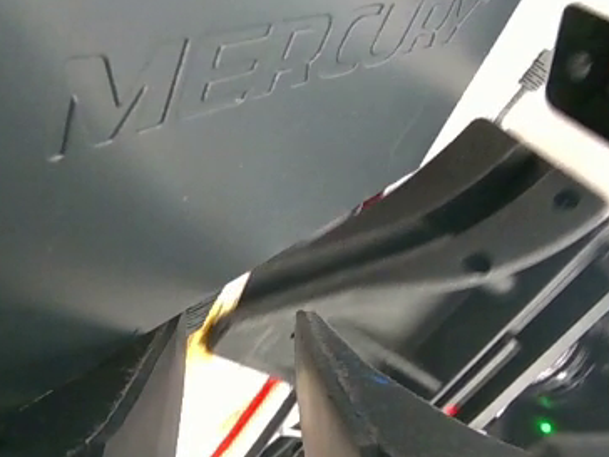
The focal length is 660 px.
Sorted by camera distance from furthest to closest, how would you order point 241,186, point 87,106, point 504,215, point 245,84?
point 504,215
point 241,186
point 245,84
point 87,106

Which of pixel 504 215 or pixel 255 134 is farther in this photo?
pixel 504 215

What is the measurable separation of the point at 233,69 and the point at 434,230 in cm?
13.0

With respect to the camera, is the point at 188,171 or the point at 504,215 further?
the point at 504,215

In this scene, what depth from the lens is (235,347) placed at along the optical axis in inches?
7.05

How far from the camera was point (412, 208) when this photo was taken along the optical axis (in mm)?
212

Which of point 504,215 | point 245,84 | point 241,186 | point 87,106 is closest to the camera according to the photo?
point 87,106

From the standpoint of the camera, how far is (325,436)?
0.274ft

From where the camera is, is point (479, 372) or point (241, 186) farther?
point (479, 372)

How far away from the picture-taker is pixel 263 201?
12.8cm

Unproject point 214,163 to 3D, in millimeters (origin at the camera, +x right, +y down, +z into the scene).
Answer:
(-14, -10, 105)

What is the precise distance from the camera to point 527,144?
0.723ft

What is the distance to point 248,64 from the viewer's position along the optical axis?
94 mm

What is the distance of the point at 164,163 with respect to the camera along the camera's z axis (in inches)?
3.67

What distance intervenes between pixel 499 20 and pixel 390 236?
68 mm

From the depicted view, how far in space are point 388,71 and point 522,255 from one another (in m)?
0.087

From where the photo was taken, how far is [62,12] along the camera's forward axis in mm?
63

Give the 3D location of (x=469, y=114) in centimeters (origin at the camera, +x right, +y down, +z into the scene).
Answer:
(7.8, -5.4, 32.3)

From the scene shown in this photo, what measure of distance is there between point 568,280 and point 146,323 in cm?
14.7

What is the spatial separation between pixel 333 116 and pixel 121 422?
72mm

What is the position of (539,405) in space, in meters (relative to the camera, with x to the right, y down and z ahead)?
(0.098, 0.074, 0.282)

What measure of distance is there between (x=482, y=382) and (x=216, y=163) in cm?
14.7

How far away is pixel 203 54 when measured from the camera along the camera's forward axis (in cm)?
8.4
